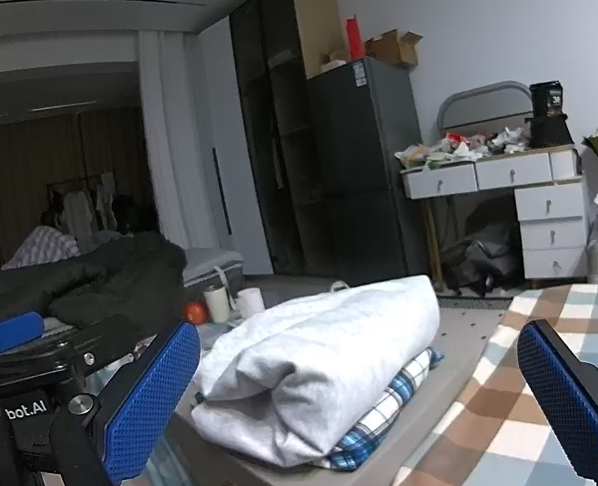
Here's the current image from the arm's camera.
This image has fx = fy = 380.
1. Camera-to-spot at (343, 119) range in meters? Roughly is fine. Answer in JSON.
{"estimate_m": 2.1}
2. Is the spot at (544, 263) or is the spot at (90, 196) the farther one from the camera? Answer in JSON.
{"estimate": "spot at (90, 196)"}
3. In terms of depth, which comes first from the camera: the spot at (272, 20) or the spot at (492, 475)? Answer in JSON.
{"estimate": "spot at (492, 475)"}
